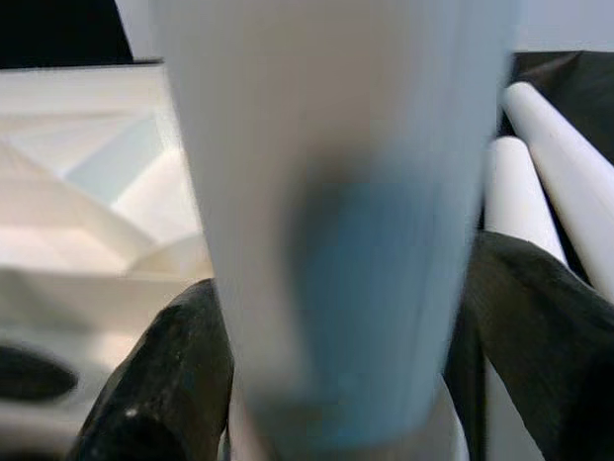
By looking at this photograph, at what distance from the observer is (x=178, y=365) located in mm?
63

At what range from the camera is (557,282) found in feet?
0.222

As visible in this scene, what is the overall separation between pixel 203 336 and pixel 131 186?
20.6 cm

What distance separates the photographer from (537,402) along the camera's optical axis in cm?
6.6

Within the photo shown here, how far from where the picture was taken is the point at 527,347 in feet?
0.222

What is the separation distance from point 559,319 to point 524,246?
1.9cm

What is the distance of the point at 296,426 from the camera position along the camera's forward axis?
0.214ft

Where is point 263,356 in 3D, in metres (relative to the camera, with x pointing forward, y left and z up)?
(0.070, 0.008, -0.022)

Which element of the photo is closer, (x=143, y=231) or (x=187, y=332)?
(x=187, y=332)

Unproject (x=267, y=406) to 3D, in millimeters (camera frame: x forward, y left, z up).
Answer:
(70, 7, -31)

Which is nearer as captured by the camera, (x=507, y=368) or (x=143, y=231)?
(x=507, y=368)

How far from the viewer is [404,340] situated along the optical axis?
6.4 cm

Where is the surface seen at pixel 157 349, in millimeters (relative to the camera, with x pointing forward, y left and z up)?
(65, 24, -19)

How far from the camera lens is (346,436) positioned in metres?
0.063

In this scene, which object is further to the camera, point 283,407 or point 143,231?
point 143,231

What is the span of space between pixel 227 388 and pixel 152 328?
1.7cm

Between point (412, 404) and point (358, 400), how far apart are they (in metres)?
0.014

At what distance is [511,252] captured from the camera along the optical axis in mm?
76

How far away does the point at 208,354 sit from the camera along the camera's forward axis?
0.227ft
